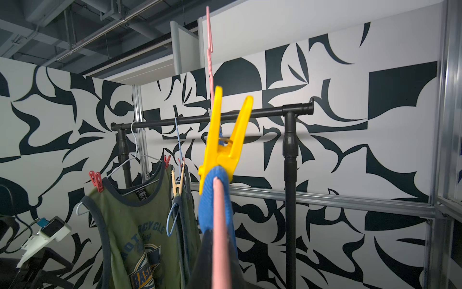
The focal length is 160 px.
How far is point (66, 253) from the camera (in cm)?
66.8
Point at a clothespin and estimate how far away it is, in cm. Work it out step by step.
Location: (95, 177)
Edge pixels: (93, 171), (102, 191)
Apparent size = √((102 - 93)² + (191 - 171)²) = 22 px
Physical size ≈ 5.6 cm
Distance from the camera = focal length × physical size / apparent size = 160 × 5.6 / 22 = 40.7 cm
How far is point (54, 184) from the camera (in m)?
0.629
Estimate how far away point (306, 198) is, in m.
0.597
